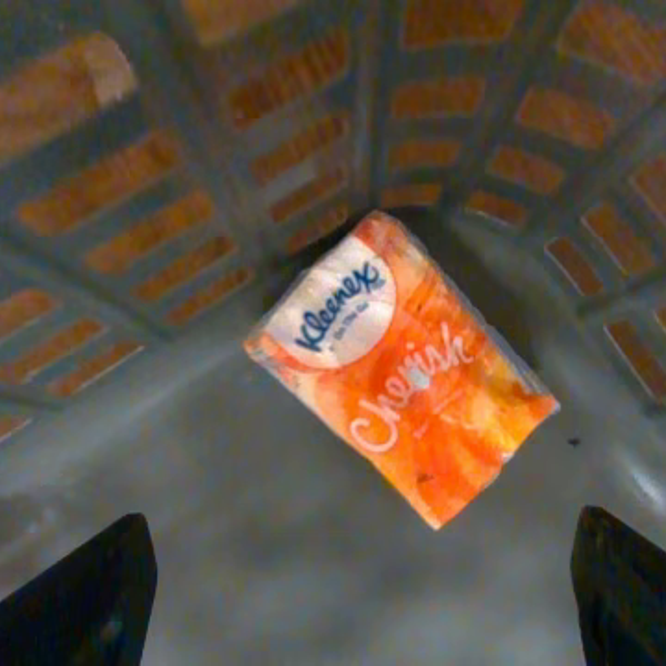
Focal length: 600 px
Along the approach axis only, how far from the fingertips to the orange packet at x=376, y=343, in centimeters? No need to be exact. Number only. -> 7
